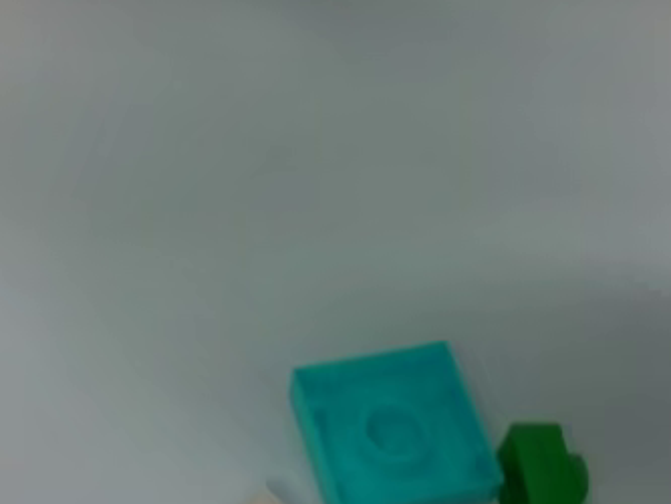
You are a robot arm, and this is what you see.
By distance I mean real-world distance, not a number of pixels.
I'd like to know the distance between the point at 623,480 and the point at 391,281. Tell me briefly.
Somewhere around 6.2 cm.
The point at 329,474 or the point at 575,347: which one is nearer the camera? Answer in a sentence.
The point at 329,474 is closer.
The point at 480,67 closer than the point at 623,480? Answer yes or no.
No
